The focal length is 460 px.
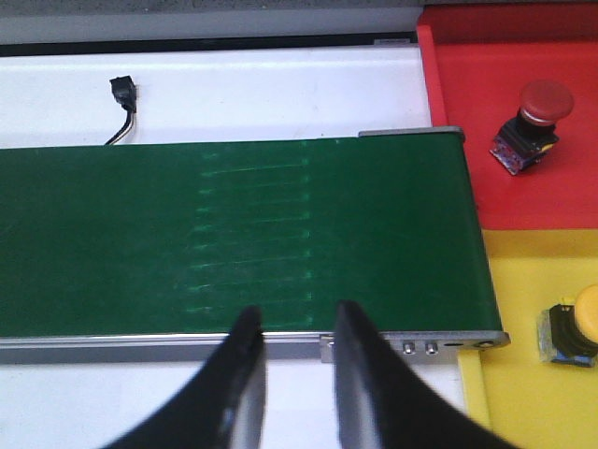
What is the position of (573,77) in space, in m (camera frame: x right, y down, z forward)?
(0.271, -0.133, 0.454)

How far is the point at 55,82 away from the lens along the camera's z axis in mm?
495

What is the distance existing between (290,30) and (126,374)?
0.367 metres

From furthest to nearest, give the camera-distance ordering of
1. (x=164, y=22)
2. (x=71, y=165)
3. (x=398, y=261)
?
(x=164, y=22) > (x=71, y=165) > (x=398, y=261)

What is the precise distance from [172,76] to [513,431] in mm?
439

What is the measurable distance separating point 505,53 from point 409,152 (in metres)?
0.220

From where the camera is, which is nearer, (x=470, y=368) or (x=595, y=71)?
(x=470, y=368)

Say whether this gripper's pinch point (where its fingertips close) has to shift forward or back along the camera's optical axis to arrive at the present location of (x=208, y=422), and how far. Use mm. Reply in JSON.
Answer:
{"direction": "back", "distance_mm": 50}

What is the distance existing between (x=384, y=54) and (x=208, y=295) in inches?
12.83

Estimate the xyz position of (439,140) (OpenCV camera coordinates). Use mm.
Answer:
(107, -54, 344)

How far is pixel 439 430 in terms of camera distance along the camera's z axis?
0.208ft

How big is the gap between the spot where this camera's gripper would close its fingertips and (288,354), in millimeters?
216

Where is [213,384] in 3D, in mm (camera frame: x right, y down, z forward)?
(-14, 29, 77)

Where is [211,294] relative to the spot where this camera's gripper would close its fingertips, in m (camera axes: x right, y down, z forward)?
(-0.057, 0.020, 0.181)

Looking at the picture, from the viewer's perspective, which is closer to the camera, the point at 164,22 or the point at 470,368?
the point at 470,368

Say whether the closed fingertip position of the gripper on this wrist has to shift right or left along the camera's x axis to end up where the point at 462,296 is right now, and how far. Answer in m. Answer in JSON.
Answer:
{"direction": "right", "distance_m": 0.101}

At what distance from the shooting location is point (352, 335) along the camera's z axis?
9.4cm

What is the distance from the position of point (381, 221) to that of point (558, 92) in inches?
6.80

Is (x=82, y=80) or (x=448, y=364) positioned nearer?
(x=448, y=364)

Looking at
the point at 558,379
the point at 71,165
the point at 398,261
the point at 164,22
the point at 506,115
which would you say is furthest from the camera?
the point at 164,22

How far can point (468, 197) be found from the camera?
32.2 cm

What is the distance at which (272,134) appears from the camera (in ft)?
1.458

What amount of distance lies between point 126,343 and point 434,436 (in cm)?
26.4

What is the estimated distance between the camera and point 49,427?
329 mm

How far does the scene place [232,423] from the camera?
67 millimetres

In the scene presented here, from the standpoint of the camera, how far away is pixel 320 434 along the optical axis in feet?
1.037

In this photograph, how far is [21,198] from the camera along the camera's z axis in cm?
34.0
